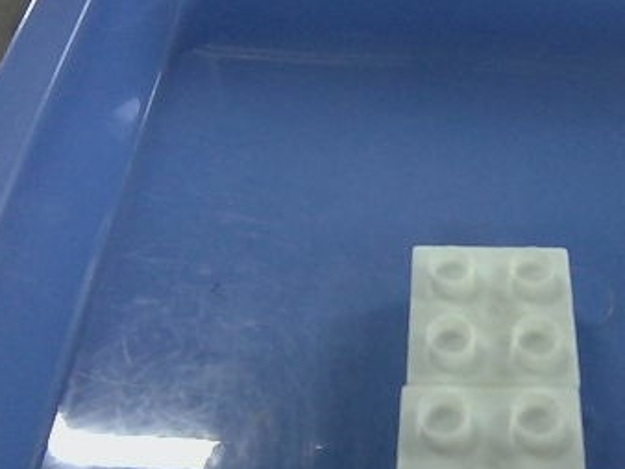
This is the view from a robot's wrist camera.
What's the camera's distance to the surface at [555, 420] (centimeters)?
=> Roughly 14.4 centimeters.
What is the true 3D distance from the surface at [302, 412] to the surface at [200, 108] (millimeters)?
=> roughly 96 millimeters
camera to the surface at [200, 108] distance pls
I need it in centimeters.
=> About 23.7 centimeters from the camera.
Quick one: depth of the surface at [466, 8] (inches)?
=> 9.9 inches from the camera.
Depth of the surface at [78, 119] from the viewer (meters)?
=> Maybe 0.214 meters.
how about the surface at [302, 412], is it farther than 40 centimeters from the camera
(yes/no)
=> No.
